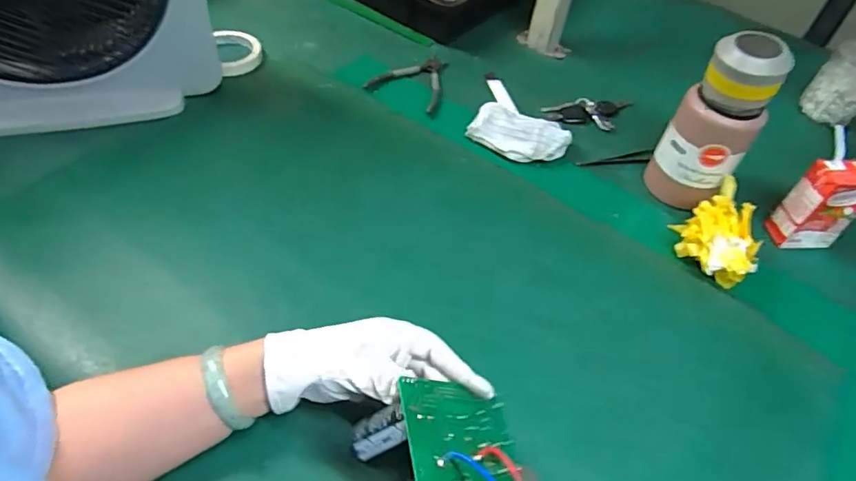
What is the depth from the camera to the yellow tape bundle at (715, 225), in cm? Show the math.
Edges: (683, 258), (747, 202)
Physical span parallel to the image plane ≈ 9.6 cm
Span in pixels = sqrt((747 - 683)^2 + (258 - 202)^2) = 85 px
Focal length ≈ 540 px
Distance = focal length * physical span / span in pixels = 540 * 9.6 / 85 = 61.0 cm
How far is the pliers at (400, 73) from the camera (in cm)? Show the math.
Edges: (365, 82), (435, 110)
Physical span parallel to the image plane ≈ 11.2 cm
Span in pixels = sqrt((435 - 365)^2 + (110 - 82)^2) = 75 px
Distance = focal length * physical span / span in pixels = 540 * 11.2 / 75 = 80.6 cm
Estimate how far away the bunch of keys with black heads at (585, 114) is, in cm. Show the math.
Edges: (540, 111), (631, 104)
Physical span parallel to the image plane ≈ 13.4 cm
Span in pixels = sqrt((631 - 540)^2 + (111 - 104)^2) = 91 px
Distance = focal length * physical span / span in pixels = 540 * 13.4 / 91 = 79.5 cm
